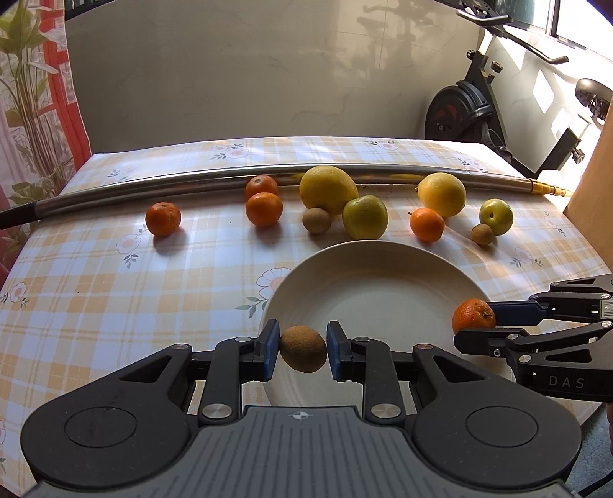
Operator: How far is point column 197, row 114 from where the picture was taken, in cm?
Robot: 126cm
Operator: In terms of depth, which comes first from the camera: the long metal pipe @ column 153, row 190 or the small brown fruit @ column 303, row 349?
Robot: the small brown fruit
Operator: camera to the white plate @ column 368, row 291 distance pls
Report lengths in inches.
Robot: 10in
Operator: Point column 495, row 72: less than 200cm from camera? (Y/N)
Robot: Y
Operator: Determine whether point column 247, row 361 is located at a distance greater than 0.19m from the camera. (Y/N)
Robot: N
